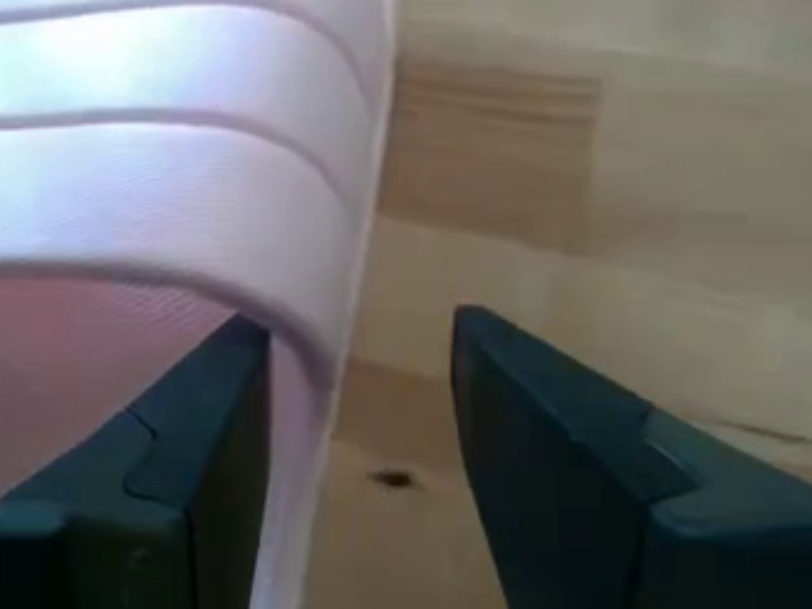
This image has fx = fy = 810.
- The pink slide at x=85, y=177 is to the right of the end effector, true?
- No
